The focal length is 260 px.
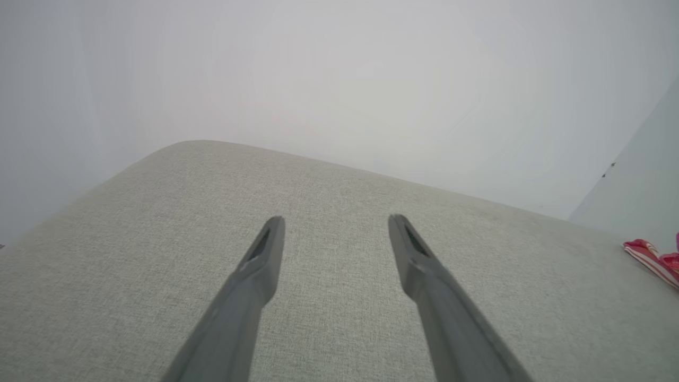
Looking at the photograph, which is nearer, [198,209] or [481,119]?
[198,209]

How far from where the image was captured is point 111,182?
33.5 centimetres

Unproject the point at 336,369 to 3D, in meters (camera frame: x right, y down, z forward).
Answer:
(-0.002, 0.136, 0.189)

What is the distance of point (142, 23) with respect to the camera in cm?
54.4

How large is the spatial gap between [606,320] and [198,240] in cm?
45.9

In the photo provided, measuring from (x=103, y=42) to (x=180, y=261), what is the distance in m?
0.651

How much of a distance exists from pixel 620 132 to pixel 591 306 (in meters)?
0.598

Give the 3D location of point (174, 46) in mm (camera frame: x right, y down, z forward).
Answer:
(-369, -309, 569)

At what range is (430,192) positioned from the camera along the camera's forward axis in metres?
0.471

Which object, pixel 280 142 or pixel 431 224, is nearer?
pixel 431 224

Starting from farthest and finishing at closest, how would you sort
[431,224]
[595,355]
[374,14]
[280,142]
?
[280,142]
[374,14]
[431,224]
[595,355]

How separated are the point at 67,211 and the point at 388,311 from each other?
0.355 metres

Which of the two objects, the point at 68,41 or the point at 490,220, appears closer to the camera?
the point at 490,220

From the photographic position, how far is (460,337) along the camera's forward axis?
58mm

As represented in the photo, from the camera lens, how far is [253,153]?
1.545 ft

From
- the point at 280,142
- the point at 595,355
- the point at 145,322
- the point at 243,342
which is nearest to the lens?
the point at 243,342

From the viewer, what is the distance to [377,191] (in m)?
0.422

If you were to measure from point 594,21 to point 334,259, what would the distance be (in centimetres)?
71.8

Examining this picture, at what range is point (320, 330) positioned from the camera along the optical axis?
0.687 feet

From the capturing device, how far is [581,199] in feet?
2.369

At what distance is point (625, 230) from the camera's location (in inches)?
29.96

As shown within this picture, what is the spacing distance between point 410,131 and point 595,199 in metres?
0.601

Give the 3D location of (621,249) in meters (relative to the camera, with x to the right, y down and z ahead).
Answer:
(0.528, 0.122, 0.460)
